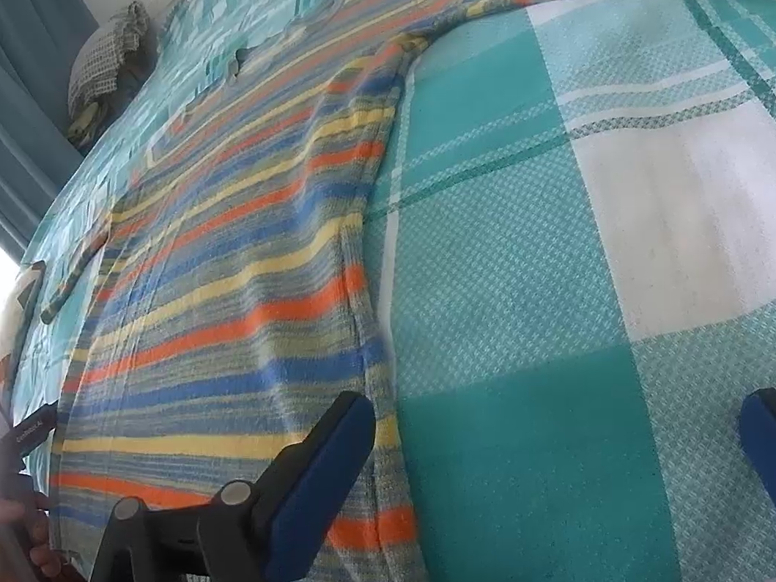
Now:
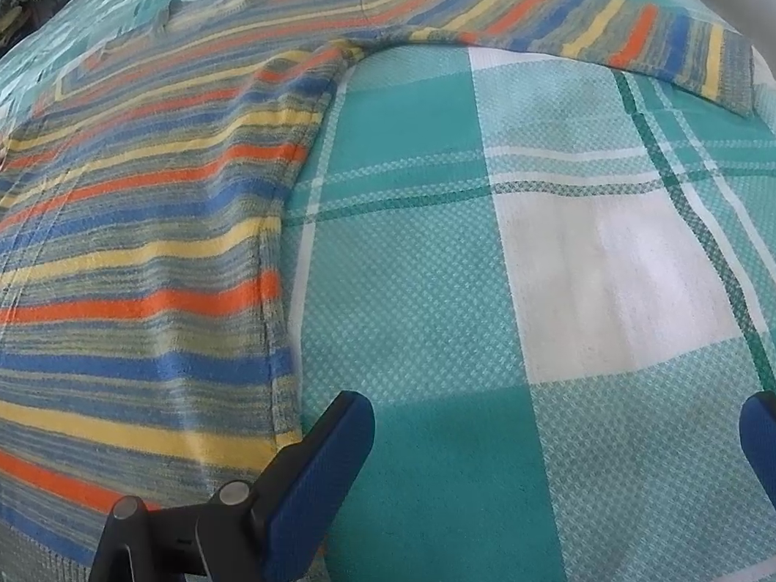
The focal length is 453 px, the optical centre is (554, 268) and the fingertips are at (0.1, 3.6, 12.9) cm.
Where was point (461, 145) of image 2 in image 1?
[532, 100]
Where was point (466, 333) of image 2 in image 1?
[557, 292]
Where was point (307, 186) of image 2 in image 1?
[387, 178]
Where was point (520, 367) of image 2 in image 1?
[619, 323]
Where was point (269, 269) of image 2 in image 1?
[351, 263]
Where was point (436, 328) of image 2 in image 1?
[525, 291]
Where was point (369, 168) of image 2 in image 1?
[444, 146]
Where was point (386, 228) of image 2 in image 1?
[466, 198]
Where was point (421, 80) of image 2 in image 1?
[485, 51]
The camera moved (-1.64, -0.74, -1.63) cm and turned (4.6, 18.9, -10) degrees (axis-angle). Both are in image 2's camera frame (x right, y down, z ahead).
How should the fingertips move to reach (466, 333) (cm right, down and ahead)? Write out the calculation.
Match in image 1: (557, 292)
Lens distortion: small
Without the rotation = (557, 292) rotated by (-4.6, -18.9, 10) degrees = (394, 318)
Parallax in x = 394 - 466 = -72 px
Pixels from centre = 394 - 554 = -160 px
Depth = (focal length × move right - pixels from centre × move ahead) / parallax = (453 × (-1.64) - (-160) × (-1.63)) / (-72) = (-742.92 - 260.8) / (-72) = -1003.72 / (-72) = 13.9 cm
Right of the camera = (x - centre x) × depth / focal length = (466 - 554) × 13.9 / 453 = -2.7 cm
Down from the camera = (y - centre y) × depth / focal length = (333 - 268) × 13.9 / 453 = 2.0 cm
From the fingertips = (right, down, depth) - fingertips = (-2.7, 2.0, 13.9) - (0.1, 3.6, 12.9) = (-2.8, -1.6, 1.0) cm
Is that point where the fingertips would close? maybe
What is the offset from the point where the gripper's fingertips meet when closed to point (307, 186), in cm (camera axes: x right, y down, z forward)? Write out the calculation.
Match in image 1: (387, 178)
Lens distortion: too large to triangulate
Depth ≈ 17.2 cm
Right of the camera ≈ -10.7 cm
Down from the camera ≈ -3.5 cm
From the fingertips = (right, down, depth) - fingertips = (-10.7, -3.5, 17.2) - (0.1, 3.6, 12.9) = (-10.8, -7.1, 4.3) cm
Is that point where the fingertips would close? no
